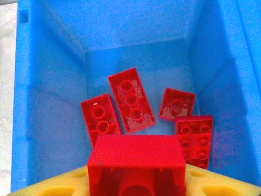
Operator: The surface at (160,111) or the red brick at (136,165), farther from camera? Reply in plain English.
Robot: Between the surface at (160,111) and the red brick at (136,165), the greater distance from the camera belongs to the surface at (160,111).
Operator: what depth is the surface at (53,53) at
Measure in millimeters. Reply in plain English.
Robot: The camera sees the surface at (53,53) at a depth of 177 millimeters.
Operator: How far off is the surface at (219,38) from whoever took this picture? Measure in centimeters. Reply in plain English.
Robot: The surface at (219,38) appears at a camera distance of 13.9 centimeters.
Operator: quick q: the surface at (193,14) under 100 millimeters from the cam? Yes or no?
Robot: No
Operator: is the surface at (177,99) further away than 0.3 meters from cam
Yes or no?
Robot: No
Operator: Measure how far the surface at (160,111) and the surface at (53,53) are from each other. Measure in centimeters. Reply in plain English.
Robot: The surface at (53,53) lies at a distance from the surface at (160,111) of about 11.3 centimeters.
